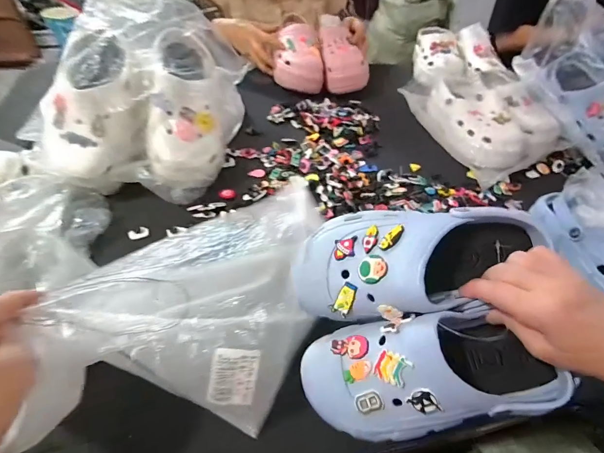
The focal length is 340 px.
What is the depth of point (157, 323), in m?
0.304
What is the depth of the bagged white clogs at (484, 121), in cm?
75.1
